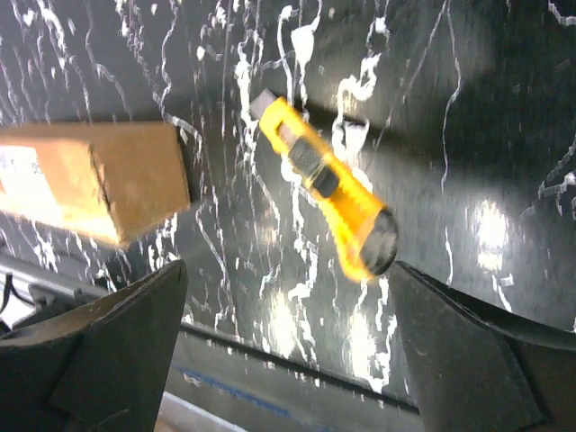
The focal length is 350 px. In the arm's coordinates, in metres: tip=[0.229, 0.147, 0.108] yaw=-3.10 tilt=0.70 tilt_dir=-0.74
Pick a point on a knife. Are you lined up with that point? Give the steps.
Knife: at (328, 184)
Where the gripper would land if lowered straight down: (365, 200)
Gap right in the picture ≈ -0.004 m
Gap up in the picture ≈ 0.022 m
Picture right, in the arm's axes = (cos(yaw), sin(yaw)) = (cos(-3.10), sin(-3.10)) = (-0.999, -0.042)
Picture up, in the arm's axes = (-sin(yaw), cos(yaw)) = (0.042, -0.999)
Move = gap right × picture right + gap up × picture up = -0.004 × (-0.999, -0.042) + 0.022 × (0.042, -0.999) = (0.005, -0.022) m
Goal = tip + move = (0.229, 0.147) + (0.005, -0.022) = (0.234, 0.125) m
Distance to move = √(0.005² + (-0.022)²) = 0.023 m
Lined up (within 0.02 m)? 0.023 ≥ 0.02, so no
